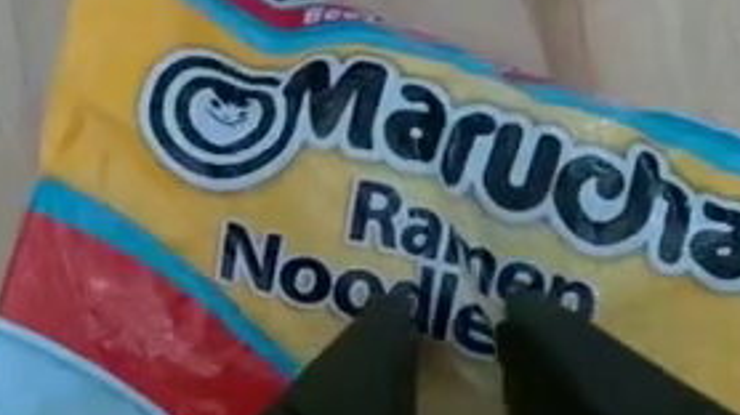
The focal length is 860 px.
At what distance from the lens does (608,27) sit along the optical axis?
0.527ft

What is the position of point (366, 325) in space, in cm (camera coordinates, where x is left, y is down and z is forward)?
(0.0, 1.3, 9.4)

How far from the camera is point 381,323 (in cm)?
9.5

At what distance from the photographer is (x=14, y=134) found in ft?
0.53

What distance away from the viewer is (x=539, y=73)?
0.522ft

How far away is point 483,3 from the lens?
16.3 cm

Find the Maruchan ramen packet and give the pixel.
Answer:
[419,280]

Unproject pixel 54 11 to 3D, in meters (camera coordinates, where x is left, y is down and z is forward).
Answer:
(0.062, -0.038, 0.167)

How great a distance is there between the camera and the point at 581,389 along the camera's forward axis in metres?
0.08

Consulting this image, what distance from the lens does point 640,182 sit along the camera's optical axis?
14.9 cm

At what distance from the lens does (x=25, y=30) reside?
0.17 meters
